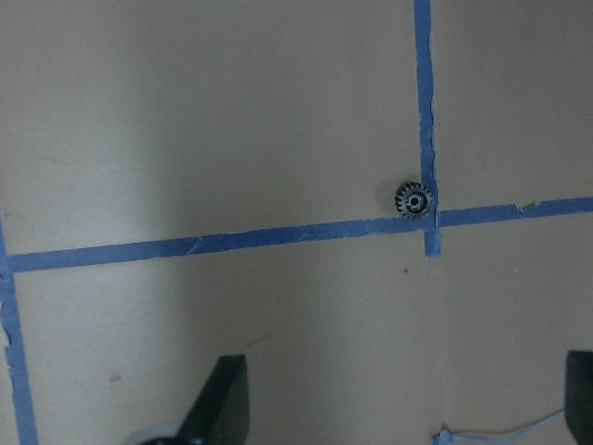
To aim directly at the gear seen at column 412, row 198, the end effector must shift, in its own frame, up.
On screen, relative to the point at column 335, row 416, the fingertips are higher.
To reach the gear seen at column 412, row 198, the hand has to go right.
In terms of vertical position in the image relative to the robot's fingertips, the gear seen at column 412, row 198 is further up.
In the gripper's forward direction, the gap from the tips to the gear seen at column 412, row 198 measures 155 millimetres.
